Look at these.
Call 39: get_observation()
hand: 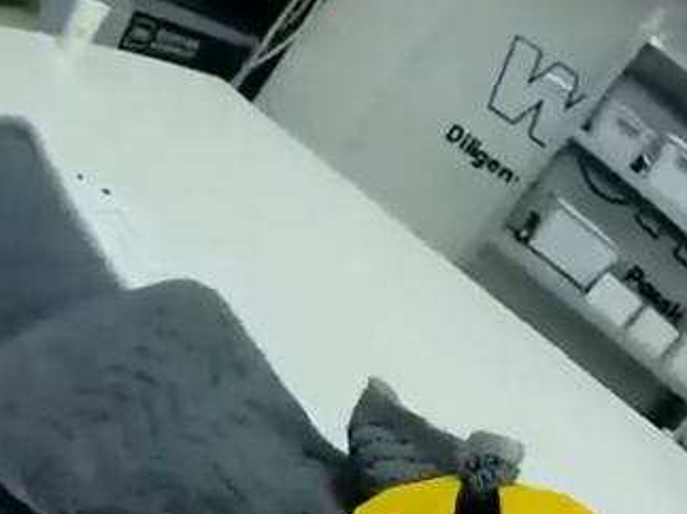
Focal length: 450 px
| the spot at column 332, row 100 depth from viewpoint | 2.6 m. |
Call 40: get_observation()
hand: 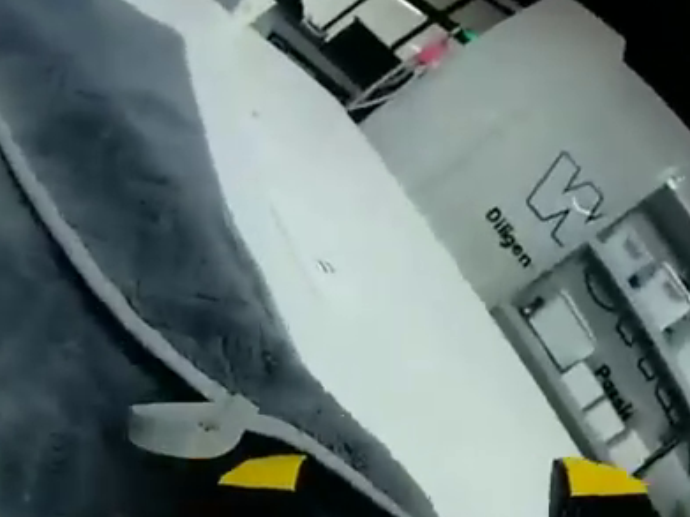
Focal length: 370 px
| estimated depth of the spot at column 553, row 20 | 2.1 m. |
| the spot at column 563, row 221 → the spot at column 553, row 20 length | 1.6 m. |
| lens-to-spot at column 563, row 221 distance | 2.2 m. |
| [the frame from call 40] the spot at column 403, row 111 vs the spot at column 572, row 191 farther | The spot at column 403, row 111. |
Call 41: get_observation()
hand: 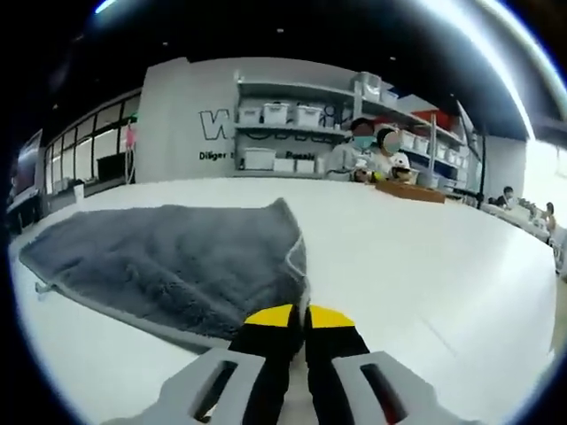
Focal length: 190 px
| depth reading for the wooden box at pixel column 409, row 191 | 0.7 m. |
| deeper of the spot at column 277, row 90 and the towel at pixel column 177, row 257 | The spot at column 277, row 90. |
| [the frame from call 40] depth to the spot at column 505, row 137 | 2.3 m. |
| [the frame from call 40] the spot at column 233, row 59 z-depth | 0.5 m. |
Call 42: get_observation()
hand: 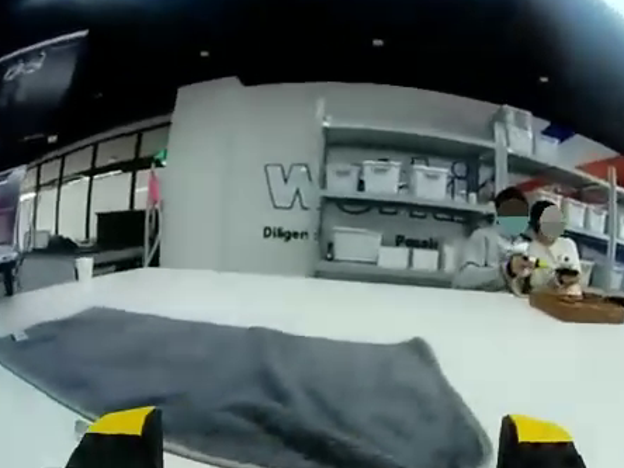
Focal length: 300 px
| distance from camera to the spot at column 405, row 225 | 2.8 m. |
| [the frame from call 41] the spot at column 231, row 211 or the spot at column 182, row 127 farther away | The spot at column 182, row 127. |
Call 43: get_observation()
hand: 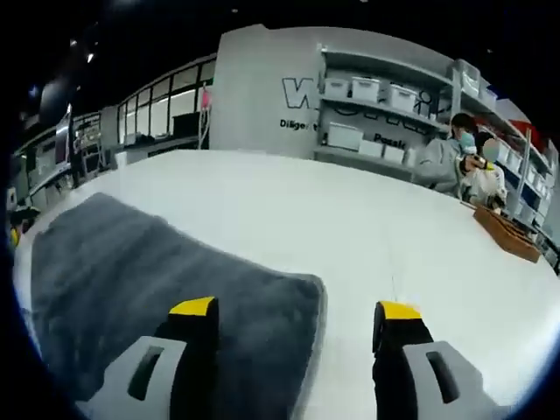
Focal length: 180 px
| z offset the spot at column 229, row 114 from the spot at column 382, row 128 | 0.4 m. |
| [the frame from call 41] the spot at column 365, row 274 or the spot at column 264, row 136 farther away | The spot at column 264, row 136. |
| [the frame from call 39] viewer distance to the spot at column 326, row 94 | 2.6 m. |
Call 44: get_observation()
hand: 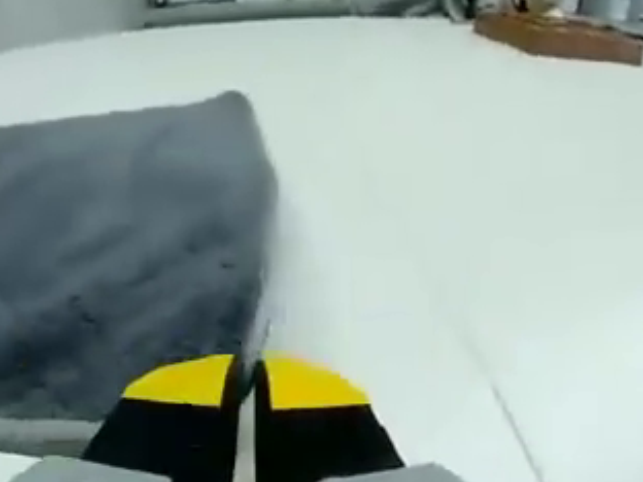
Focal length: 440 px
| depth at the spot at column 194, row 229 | 0.2 m. |
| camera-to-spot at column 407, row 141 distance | 0.3 m. |
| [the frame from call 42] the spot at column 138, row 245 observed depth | 2.9 m. |
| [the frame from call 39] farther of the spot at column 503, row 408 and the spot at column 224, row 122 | The spot at column 224, row 122. |
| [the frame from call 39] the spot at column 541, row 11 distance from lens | 2.1 m. |
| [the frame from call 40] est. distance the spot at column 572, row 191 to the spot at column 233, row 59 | 2.4 m. |
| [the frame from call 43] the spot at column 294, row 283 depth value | 0.2 m. |
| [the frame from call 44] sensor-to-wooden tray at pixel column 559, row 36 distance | 0.7 m. |
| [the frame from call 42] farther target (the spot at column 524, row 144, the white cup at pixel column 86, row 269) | The spot at column 524, row 144. |
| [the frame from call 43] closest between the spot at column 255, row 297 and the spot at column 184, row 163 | The spot at column 255, row 297. |
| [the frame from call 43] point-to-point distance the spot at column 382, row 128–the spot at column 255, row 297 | 2.5 m. |
